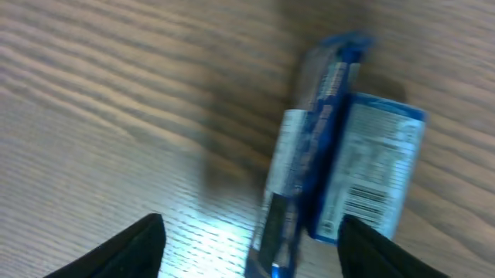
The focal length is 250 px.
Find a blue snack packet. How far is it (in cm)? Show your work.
Position in the image: (372, 169)
Endpoints: (335, 163), (407, 187)
Size in the image = √((407 − 335)² + (187 − 163)²) = 76 px
Real size ≈ 3.7 cm
Distance from the camera = focal length × real size / size in the image = 250 × 3.7 / 76 = 12.2 cm
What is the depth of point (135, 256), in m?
0.075
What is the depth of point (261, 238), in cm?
12.4
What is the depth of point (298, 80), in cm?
14.9
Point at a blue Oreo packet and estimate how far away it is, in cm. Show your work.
Position in the image: (332, 61)
Endpoints: (276, 146), (324, 162)
Size in the image = √((324 − 276)² + (162 − 146)²) = 51 px
Real size ≈ 2.5 cm
Distance from the camera = focal length × real size / size in the image = 250 × 2.5 / 51 = 12.3 cm
